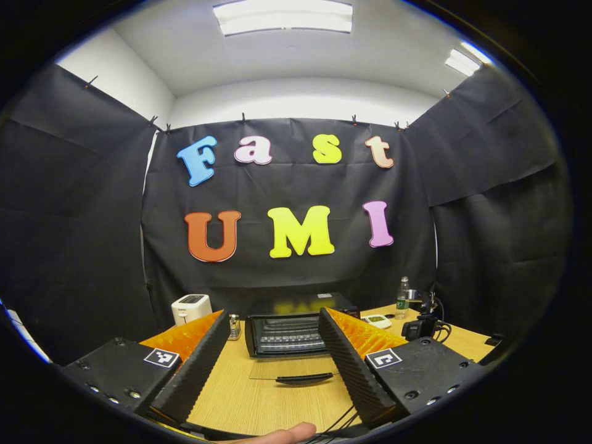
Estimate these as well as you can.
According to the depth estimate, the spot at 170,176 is 92.6 centimeters from the camera.
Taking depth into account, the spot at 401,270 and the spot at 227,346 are 93.4 centimeters apart.
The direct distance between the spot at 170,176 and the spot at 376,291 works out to 133.4 centimeters.
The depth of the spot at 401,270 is 94.1 centimeters.
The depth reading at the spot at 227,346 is 50.5 centimeters.
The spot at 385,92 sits 129.6 centimeters from the camera.
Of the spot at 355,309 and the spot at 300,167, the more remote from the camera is the spot at 300,167.
